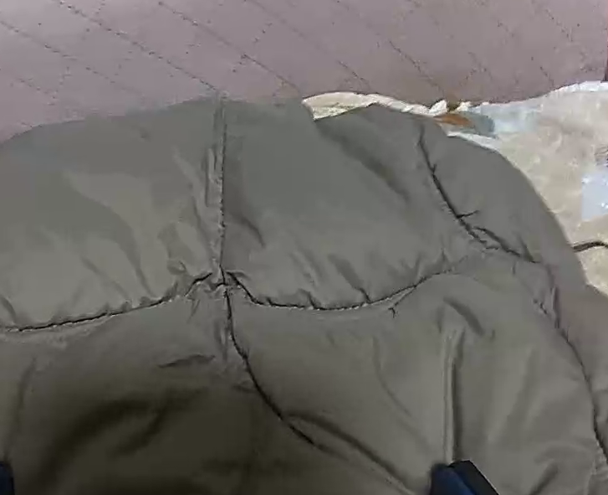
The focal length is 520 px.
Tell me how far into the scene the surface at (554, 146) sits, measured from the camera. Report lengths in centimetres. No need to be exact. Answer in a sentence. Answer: The surface at (554, 146) has a depth from the camera of 30 centimeters.
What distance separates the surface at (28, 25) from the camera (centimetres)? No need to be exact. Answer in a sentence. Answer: In camera coordinates, the surface at (28, 25) has a depth of 30 centimeters.
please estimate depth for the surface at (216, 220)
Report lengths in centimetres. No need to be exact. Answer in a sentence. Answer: The surface at (216, 220) sits 13 centimeters from the camera.
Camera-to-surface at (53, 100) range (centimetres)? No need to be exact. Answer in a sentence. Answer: Along the camera's viewing axis, the surface at (53, 100) is 34 centimeters out.
